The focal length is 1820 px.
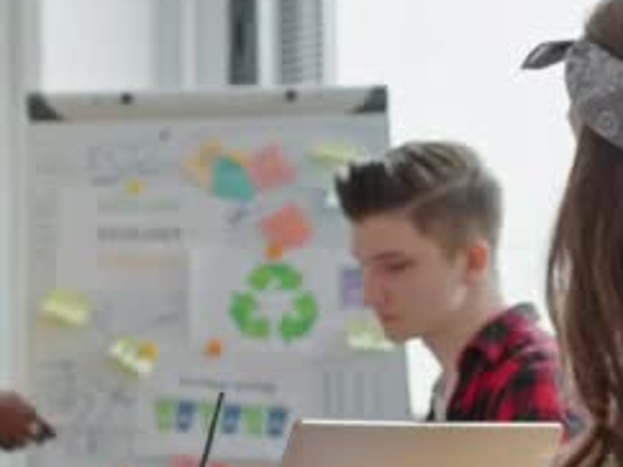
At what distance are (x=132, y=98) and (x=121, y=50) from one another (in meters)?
0.60

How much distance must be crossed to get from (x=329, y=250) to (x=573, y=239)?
7.11 feet

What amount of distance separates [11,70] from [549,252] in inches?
113

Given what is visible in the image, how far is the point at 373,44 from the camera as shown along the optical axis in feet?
12.7

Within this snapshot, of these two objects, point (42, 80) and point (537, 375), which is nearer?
point (537, 375)

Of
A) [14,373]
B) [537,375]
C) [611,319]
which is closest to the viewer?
[611,319]

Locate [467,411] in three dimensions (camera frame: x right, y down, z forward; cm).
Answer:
(20, 23, 234)

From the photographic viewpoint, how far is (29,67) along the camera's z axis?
3922 millimetres

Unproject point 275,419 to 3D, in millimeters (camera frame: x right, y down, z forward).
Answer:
(-66, 342, 3334)

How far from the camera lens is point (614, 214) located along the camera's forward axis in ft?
3.84

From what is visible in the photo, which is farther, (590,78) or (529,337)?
(529,337)

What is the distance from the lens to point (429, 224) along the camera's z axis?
8.49ft

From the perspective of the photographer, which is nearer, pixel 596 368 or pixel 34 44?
pixel 596 368

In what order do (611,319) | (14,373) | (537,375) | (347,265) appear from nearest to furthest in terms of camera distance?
(611,319) → (537,375) → (347,265) → (14,373)

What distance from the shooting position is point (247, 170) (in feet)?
11.2

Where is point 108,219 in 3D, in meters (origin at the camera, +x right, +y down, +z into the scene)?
(-0.39, -0.03, 3.46)

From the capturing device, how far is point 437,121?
11.9 ft

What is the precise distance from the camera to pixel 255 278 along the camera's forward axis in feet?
11.1

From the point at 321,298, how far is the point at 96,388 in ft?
1.54

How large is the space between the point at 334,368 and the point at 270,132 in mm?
466

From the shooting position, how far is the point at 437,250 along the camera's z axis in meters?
2.58

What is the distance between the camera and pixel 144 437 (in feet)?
11.2

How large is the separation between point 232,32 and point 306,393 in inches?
43.7
